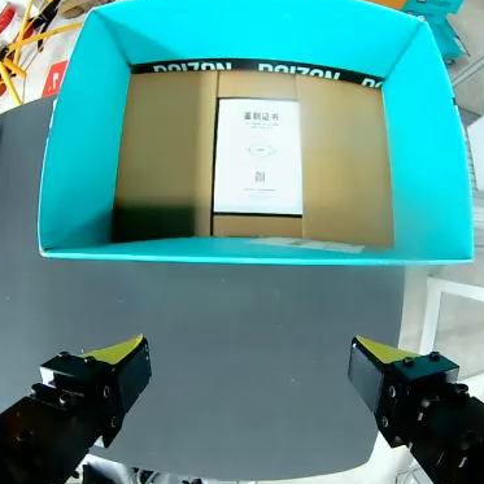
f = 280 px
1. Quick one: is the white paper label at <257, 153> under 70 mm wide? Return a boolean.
false
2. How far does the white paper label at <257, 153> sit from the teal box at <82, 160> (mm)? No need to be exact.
220 mm
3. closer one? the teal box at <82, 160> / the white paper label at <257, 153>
the teal box
